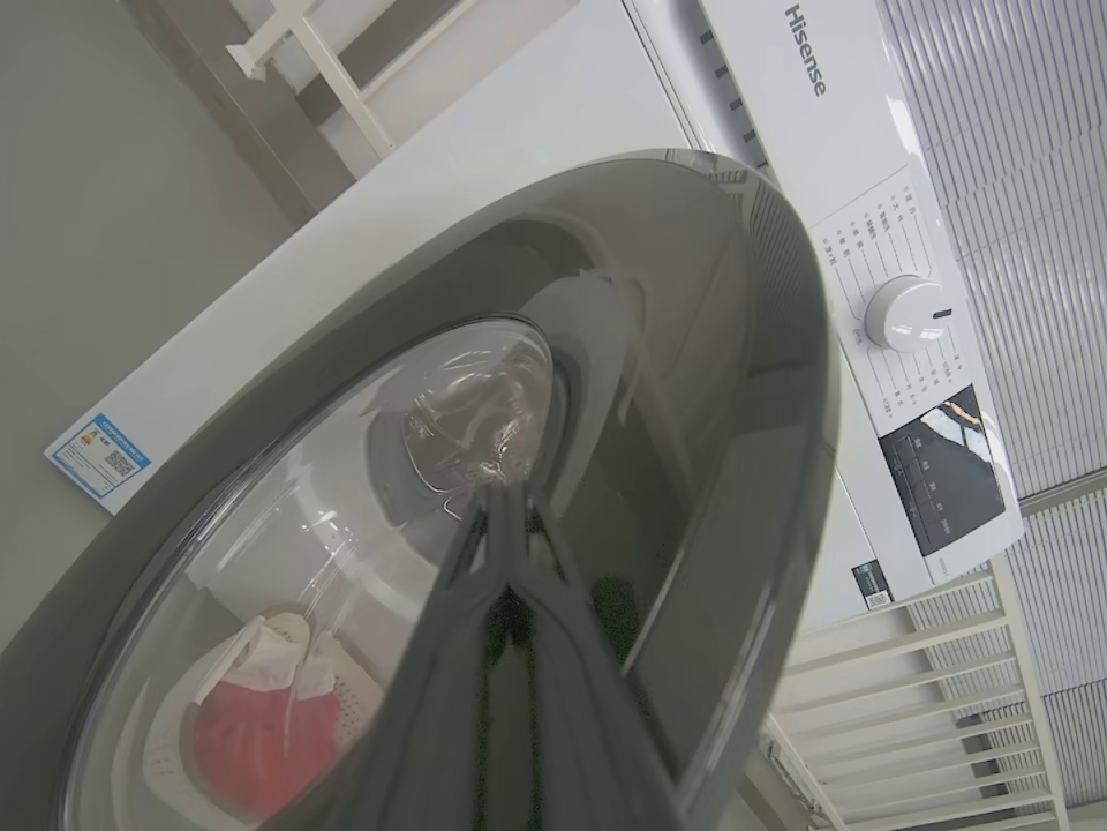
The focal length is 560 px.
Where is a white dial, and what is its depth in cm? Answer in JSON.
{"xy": [903, 312], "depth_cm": 39.2}
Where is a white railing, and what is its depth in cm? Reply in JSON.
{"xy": [923, 658], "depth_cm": 159.7}
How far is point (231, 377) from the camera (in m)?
0.49
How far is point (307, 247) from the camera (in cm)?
42.1
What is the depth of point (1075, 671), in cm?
160.9
